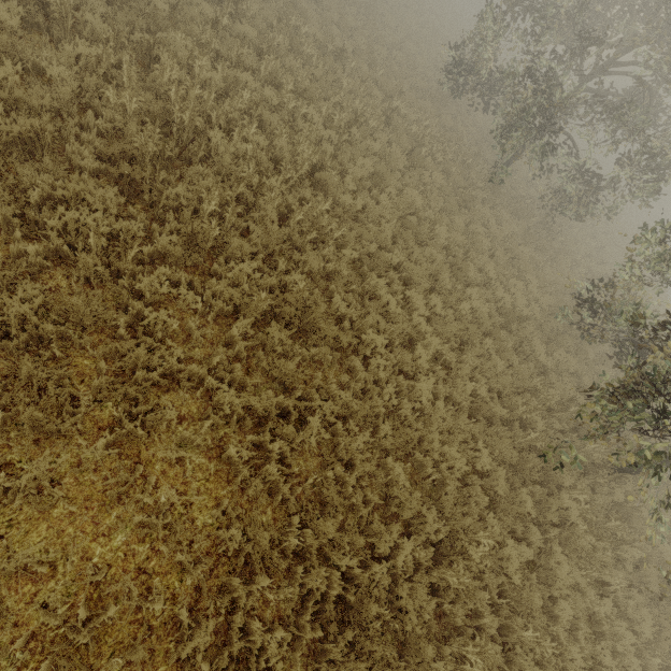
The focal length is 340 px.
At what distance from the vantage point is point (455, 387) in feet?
26.2

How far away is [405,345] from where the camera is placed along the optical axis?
806 cm

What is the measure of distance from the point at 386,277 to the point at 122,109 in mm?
6164

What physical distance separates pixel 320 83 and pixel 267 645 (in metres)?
13.6

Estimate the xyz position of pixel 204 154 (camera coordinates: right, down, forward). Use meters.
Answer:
(-2.73, -3.79, 7.19)

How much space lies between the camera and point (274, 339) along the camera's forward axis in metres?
5.63

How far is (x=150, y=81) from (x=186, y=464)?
757 cm

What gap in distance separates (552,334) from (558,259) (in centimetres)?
589

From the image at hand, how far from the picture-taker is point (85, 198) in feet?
17.7

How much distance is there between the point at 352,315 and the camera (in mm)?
7187

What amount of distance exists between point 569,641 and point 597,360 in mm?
9937

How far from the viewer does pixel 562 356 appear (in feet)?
36.5

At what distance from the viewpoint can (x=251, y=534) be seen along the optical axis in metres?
4.33

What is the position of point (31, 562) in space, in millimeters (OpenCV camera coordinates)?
(-2957, 2215, 3386)

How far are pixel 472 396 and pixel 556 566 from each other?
3.56m

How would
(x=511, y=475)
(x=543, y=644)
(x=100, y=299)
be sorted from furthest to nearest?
(x=511, y=475) > (x=543, y=644) > (x=100, y=299)

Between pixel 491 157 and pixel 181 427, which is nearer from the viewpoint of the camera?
pixel 181 427

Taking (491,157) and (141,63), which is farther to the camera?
(491,157)

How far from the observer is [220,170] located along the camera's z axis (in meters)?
7.12

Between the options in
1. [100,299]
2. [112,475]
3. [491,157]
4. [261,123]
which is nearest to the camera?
[112,475]

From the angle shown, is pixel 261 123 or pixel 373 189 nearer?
pixel 261 123

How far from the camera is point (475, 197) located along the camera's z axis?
1429cm

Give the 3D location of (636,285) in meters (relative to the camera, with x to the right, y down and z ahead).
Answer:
(9.39, -1.56, 10.67)
